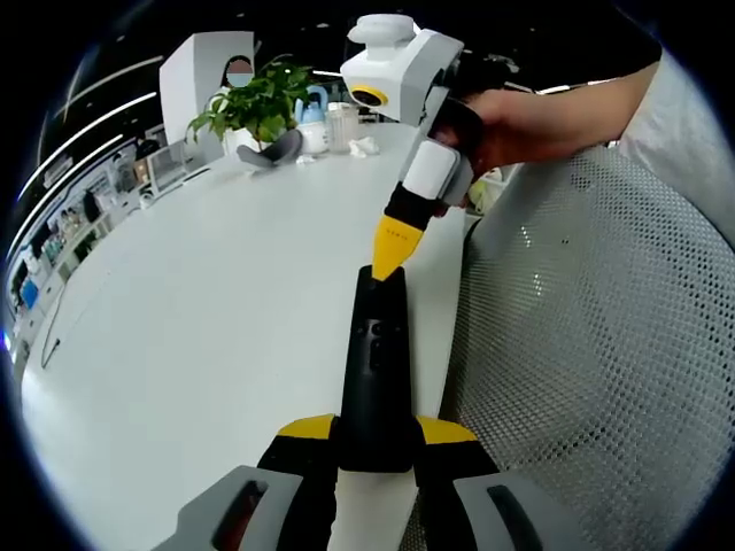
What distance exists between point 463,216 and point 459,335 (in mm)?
167

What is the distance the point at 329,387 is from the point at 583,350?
0.469ft

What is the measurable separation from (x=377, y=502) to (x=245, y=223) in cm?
34.3

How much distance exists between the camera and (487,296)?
0.177 m

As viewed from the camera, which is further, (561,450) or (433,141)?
(433,141)

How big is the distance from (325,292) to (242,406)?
110mm

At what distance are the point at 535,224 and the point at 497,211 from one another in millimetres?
62

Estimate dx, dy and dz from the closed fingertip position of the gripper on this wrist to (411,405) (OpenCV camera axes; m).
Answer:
(0.020, 0.011, 0.001)

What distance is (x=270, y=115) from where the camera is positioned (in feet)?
1.435

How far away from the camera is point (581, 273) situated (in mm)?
100

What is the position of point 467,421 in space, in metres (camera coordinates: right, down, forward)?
(0.056, 0.080, 0.132)

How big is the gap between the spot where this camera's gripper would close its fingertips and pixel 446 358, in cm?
5.2

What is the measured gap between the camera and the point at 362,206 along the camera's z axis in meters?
0.305

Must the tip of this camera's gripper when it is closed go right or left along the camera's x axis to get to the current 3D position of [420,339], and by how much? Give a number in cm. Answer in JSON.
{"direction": "right", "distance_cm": 3.0}

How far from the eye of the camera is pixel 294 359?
15.1 cm

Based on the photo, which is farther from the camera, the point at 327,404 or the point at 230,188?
the point at 230,188

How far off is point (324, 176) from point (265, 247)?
0.236 metres

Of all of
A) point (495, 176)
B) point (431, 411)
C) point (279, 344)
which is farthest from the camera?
point (495, 176)

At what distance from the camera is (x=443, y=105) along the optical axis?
96 millimetres

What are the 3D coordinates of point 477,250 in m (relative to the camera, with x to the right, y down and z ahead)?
(0.093, -0.043, 0.218)

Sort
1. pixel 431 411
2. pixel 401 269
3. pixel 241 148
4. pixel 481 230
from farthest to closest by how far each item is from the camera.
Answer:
pixel 241 148
pixel 481 230
pixel 401 269
pixel 431 411

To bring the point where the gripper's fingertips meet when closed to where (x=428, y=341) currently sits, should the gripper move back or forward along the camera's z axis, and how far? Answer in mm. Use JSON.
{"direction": "forward", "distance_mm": 34}

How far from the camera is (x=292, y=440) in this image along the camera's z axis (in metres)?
0.076

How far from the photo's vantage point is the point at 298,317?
17.6 centimetres

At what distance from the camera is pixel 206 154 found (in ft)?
5.220

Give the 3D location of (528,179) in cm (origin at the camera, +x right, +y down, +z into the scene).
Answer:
(12.6, -9.8, 16.1)

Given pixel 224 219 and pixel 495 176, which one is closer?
pixel 224 219
